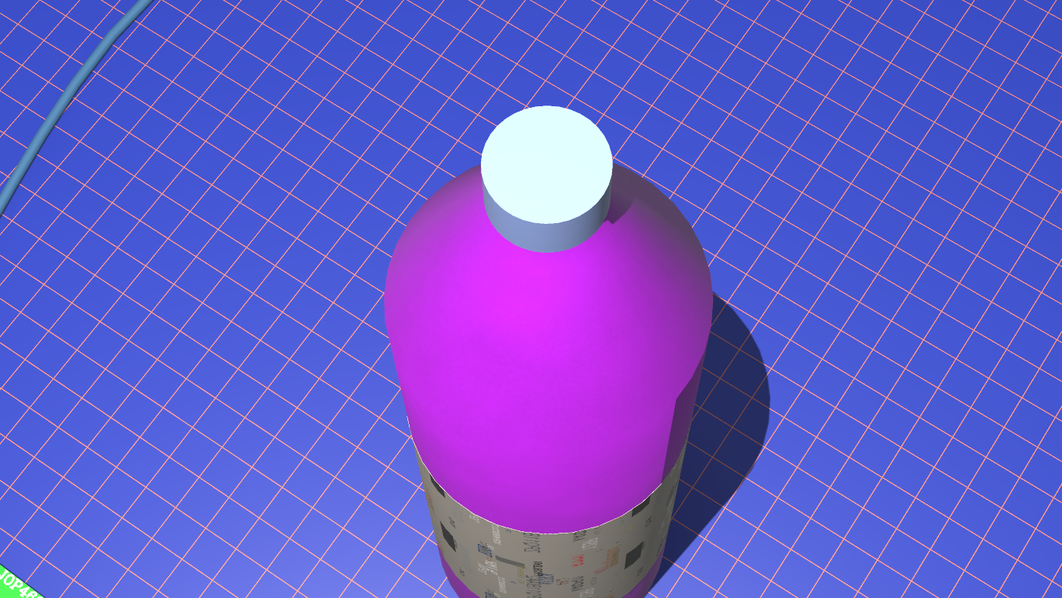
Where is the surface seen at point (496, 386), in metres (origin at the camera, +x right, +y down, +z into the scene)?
(-0.009, 0.022, 0.459)

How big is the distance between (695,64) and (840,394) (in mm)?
158

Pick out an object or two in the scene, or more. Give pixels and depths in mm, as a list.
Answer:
- bottle (549, 362): 450 mm

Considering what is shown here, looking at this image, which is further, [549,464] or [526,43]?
[526,43]

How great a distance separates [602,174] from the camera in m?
0.413

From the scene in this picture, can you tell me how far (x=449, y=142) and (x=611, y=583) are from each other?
0.228m

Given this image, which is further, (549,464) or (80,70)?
(80,70)

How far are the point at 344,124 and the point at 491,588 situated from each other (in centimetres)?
23.5

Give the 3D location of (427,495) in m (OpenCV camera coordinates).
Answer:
(-0.034, 0.065, 0.598)

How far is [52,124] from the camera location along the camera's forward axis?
769 millimetres

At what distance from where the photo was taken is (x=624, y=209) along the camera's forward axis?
445 mm

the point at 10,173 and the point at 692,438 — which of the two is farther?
the point at 10,173

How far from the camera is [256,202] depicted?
0.757 metres

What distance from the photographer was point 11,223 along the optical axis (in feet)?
2.477

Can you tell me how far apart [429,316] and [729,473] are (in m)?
0.274

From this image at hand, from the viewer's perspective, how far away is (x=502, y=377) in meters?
0.456

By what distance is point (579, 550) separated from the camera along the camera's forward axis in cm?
56.3

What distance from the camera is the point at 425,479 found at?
0.570 metres
